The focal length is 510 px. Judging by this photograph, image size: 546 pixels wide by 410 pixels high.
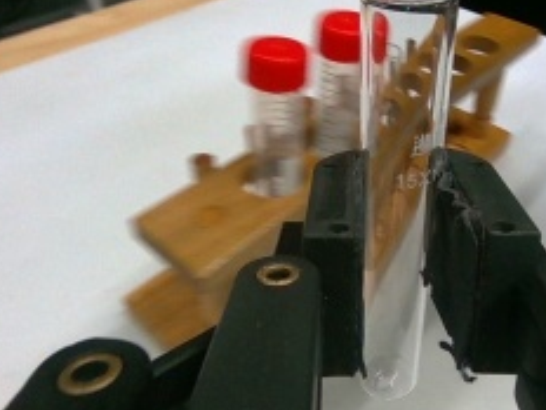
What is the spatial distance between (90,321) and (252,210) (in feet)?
0.384

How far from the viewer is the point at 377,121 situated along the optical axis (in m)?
0.073

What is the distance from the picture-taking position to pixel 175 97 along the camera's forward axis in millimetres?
380

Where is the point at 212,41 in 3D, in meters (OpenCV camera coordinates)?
(-0.050, -0.141, 0.446)

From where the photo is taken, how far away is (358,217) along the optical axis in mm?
79

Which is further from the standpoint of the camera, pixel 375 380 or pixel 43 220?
pixel 43 220

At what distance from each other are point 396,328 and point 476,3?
39.95 inches

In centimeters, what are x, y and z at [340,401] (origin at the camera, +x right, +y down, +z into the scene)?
(2.8, 8.0, 21.0)

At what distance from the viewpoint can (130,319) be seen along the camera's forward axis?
24.6cm

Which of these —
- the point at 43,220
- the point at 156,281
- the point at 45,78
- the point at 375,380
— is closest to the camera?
the point at 375,380

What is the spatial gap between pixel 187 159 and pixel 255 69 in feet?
0.597

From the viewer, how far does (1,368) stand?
232 millimetres

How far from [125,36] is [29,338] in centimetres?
29.4

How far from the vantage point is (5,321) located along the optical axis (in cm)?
24.9

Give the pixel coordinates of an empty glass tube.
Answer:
(405, 177)

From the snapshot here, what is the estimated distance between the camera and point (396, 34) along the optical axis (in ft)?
0.218

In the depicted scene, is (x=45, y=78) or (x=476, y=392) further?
(x=45, y=78)

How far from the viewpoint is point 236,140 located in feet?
1.123
